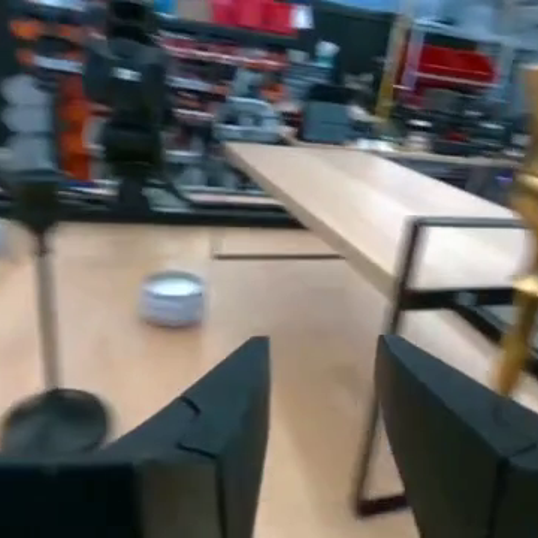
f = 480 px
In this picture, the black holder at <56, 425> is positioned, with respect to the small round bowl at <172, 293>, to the left.
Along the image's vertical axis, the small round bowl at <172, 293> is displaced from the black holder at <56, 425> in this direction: up.
